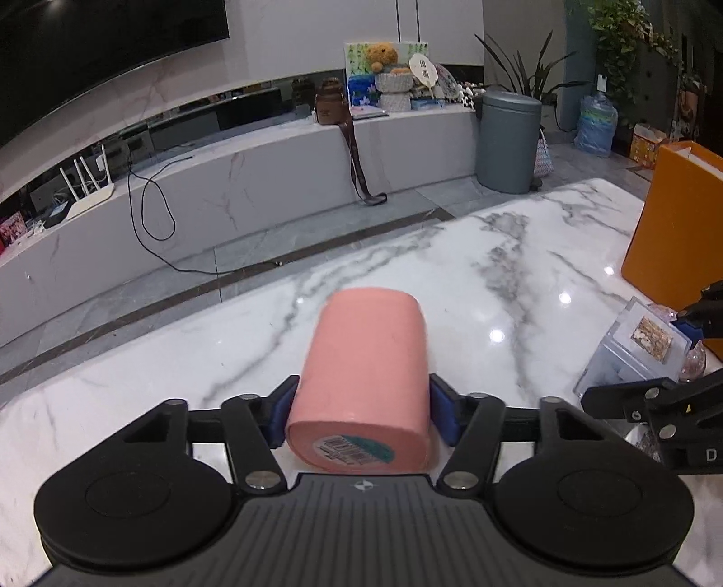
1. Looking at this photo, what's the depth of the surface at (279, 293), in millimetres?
241 millimetres
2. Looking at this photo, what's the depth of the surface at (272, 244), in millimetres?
1076 millimetres
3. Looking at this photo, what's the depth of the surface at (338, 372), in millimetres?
115 millimetres
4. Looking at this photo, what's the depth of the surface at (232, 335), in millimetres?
212 millimetres
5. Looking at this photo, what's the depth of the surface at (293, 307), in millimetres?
229 millimetres
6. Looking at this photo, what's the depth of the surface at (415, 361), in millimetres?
125 millimetres
